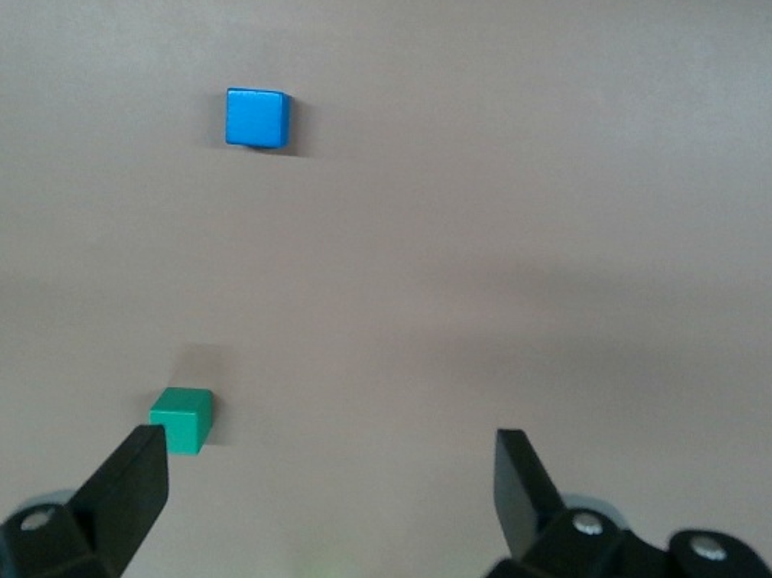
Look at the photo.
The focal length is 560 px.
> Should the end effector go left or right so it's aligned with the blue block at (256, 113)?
left
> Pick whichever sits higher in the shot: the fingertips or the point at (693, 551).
the fingertips
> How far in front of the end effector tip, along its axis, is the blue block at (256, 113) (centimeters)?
35.3 centimetres
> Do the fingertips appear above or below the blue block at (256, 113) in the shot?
below
